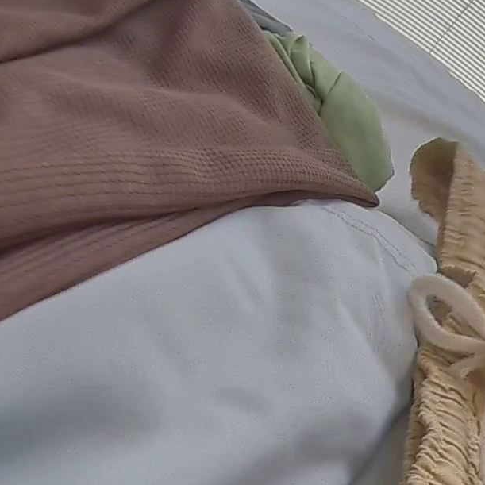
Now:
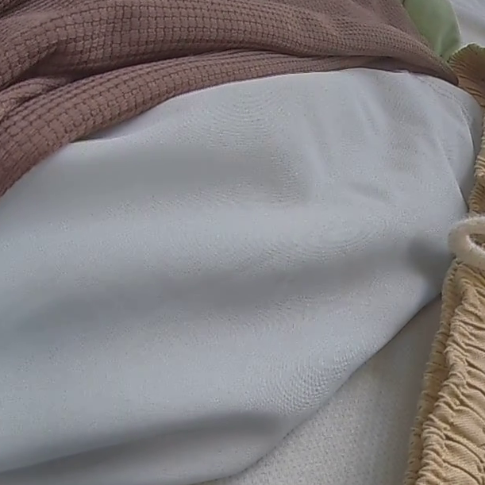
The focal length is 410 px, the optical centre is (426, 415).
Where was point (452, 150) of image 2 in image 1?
[360, 308]
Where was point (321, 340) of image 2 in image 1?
out of view
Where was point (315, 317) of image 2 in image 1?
out of view
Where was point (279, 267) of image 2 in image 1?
out of view
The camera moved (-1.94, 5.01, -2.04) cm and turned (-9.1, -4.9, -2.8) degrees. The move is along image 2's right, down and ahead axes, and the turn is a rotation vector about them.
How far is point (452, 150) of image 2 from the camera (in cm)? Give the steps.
Match in image 1: (360, 308)
Lens distortion: too large to triangulate
Depth: about 14.8 cm
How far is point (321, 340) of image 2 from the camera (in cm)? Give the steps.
Match in image 1: out of view, so can't triangulate
Depth: about 10.8 cm
